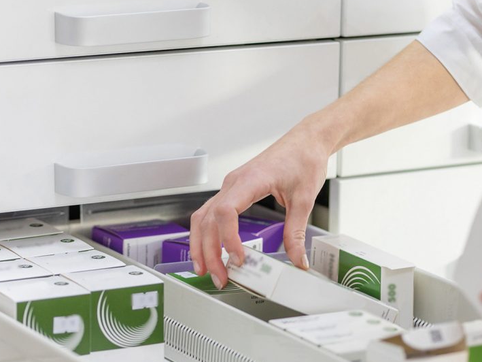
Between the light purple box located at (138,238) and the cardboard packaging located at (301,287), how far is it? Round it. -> around 0.2 m
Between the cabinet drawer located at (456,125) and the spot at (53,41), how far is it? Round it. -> around 0.4 m
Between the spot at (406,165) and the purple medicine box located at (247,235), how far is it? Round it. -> around 0.2 m
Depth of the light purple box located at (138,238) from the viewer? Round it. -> around 1.7 m
